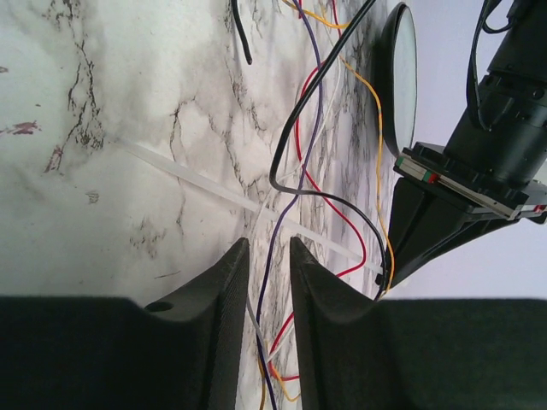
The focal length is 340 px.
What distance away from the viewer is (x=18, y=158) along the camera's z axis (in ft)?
0.286

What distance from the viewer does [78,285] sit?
0.336 ft

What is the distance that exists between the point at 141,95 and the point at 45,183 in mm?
46

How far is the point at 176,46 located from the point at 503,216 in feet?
0.634

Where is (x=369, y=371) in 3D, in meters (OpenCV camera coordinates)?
(0.010, 0.017, 0.035)

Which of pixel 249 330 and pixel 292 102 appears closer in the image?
pixel 249 330

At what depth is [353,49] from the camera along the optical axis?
337 millimetres

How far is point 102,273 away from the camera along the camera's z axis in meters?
0.109

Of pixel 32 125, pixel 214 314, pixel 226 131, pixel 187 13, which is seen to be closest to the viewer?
pixel 214 314

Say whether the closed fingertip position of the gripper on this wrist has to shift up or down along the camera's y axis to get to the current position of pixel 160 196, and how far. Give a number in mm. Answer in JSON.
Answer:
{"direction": "up", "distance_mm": 22}

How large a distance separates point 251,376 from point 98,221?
13.5 cm

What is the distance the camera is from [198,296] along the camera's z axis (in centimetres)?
8.4

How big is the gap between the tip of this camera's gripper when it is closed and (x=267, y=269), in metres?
0.057

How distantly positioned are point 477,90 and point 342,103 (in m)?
0.122

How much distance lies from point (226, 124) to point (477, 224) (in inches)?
7.76

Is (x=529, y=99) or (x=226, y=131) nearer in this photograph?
(x=226, y=131)

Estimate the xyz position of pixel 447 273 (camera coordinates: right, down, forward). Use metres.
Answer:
(0.309, 0.120, 0.599)

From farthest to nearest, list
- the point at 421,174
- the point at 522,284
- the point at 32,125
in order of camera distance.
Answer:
the point at 522,284, the point at 421,174, the point at 32,125

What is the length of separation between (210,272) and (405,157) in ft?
0.577

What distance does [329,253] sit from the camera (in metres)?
0.299

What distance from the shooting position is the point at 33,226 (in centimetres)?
9.1

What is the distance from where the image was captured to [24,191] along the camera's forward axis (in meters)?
0.089

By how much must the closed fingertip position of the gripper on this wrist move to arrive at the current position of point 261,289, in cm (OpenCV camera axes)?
(-0.2, 3.1, 4.9)

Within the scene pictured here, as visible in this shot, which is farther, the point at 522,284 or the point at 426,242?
the point at 522,284

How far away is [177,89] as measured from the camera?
134 mm

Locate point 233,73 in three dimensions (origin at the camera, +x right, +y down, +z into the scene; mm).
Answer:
(-21, -66, 166)

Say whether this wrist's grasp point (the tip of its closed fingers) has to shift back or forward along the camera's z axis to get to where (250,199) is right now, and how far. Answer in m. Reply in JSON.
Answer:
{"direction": "forward", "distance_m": 0.036}
